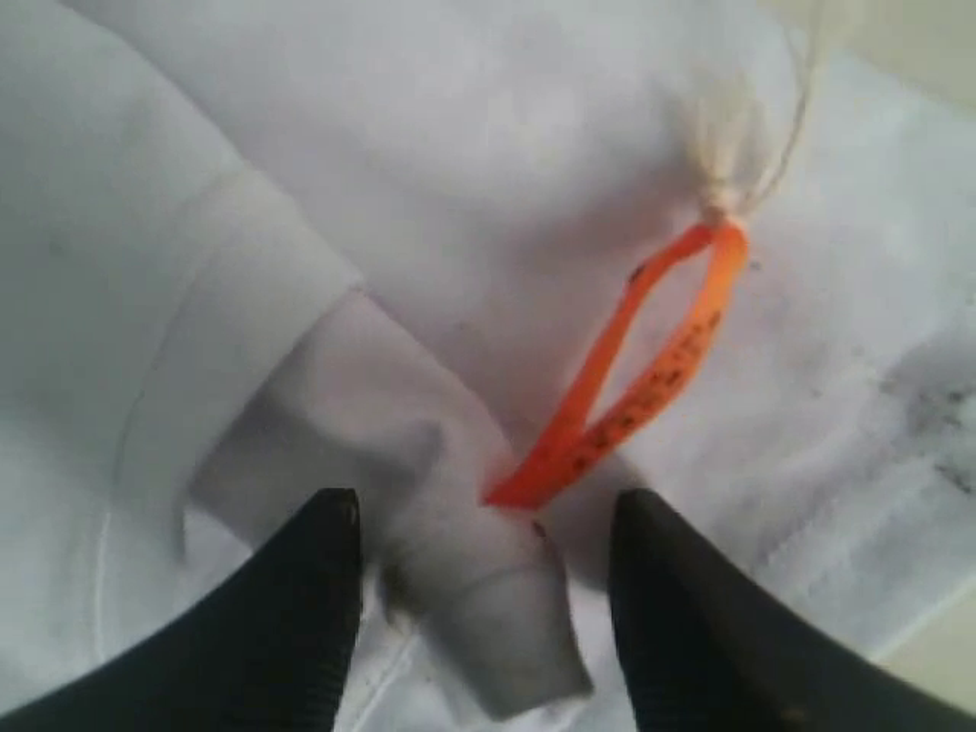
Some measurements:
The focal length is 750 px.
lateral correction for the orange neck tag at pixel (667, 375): right
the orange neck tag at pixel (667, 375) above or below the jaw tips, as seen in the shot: above
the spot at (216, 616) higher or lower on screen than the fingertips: lower
